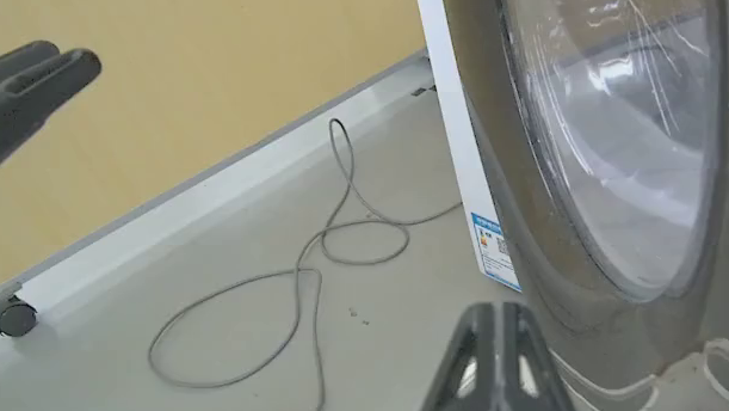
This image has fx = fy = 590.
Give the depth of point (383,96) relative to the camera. 1.33 m.
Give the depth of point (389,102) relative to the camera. 1.34 m.
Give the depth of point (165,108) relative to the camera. 1.08 m.
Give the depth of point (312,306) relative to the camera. 0.89 m.
